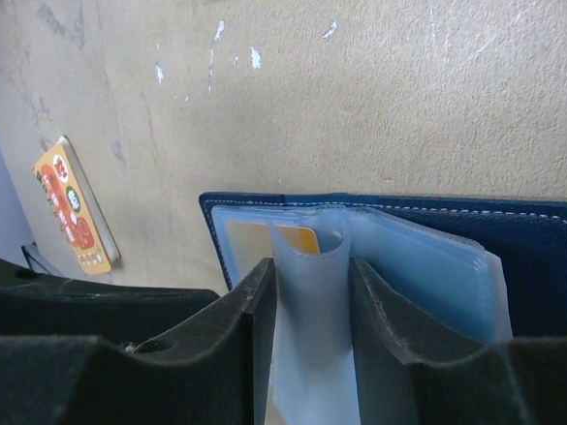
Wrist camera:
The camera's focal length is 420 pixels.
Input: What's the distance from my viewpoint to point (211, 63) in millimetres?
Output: 174 mm
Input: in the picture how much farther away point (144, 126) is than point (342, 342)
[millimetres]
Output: 90 mm
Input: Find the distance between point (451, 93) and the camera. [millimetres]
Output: 107 mm
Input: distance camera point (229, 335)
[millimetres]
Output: 79 mm
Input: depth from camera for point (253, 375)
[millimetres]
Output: 90 mm
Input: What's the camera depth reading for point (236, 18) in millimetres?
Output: 156 mm
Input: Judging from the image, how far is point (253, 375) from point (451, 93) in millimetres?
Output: 84 mm
